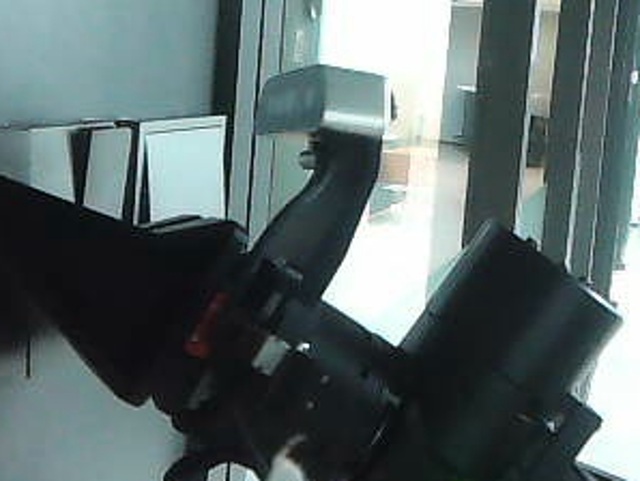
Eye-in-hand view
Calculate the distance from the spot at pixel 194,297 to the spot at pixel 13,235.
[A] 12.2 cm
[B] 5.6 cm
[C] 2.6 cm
[B] 5.6 cm
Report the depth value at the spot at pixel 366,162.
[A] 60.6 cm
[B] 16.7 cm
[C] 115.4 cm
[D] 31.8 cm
[D] 31.8 cm
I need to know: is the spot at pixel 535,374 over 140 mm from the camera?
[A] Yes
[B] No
[A] Yes
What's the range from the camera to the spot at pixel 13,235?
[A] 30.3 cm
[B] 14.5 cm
[A] 30.3 cm
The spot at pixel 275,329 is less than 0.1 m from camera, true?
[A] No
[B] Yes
[A] No
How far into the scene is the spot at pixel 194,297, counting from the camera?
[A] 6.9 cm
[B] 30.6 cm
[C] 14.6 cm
[B] 30.6 cm
